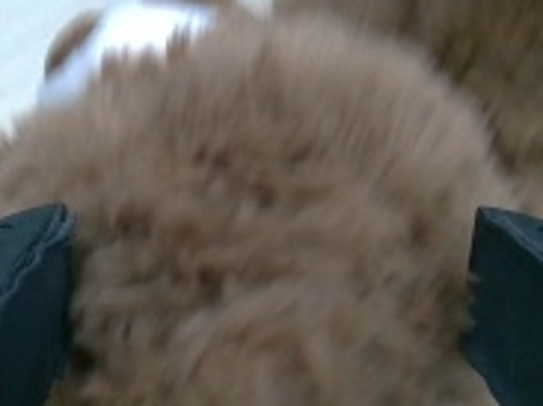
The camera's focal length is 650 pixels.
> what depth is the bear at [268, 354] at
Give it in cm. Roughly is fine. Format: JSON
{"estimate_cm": 8}
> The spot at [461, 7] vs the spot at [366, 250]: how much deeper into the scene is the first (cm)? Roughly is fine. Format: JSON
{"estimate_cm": 7}
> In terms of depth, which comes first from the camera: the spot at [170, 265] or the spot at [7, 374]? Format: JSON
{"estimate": "spot at [7, 374]"}
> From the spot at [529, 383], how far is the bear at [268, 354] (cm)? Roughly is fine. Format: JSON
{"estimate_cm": 3}
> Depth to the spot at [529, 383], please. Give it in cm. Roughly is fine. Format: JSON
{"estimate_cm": 8}
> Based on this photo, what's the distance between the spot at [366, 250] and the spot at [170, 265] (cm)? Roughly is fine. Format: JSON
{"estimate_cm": 3}
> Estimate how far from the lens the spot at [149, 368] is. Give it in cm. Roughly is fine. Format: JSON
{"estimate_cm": 8}
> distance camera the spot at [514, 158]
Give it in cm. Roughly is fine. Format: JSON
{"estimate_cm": 16}
